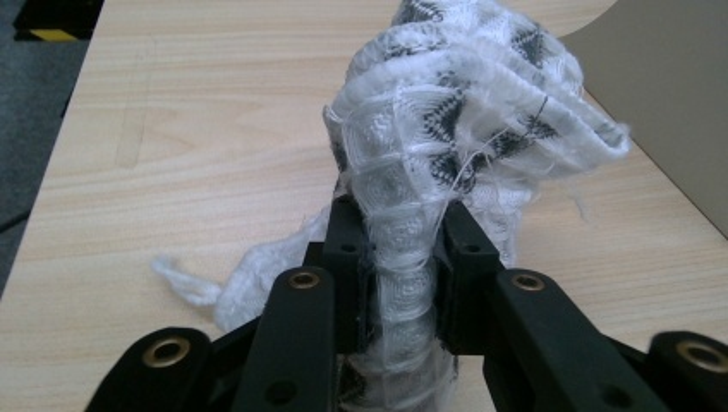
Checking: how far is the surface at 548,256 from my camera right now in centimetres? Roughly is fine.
about 14 centimetres

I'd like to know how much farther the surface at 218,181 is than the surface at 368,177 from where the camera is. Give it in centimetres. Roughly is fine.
about 7 centimetres

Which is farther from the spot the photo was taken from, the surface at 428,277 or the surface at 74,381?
the surface at 74,381

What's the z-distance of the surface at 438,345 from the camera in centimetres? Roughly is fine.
about 8 centimetres

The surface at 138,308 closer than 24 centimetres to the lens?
yep

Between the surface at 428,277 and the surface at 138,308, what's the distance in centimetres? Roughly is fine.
about 10 centimetres

